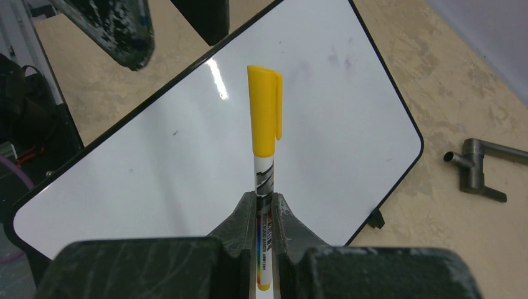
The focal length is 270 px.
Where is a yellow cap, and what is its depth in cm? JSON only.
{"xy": [264, 79], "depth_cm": 11.1}
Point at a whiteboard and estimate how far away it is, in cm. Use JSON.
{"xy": [158, 180], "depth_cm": 25.7}
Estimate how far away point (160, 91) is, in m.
0.25
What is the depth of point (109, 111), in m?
0.44
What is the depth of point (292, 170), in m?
0.32
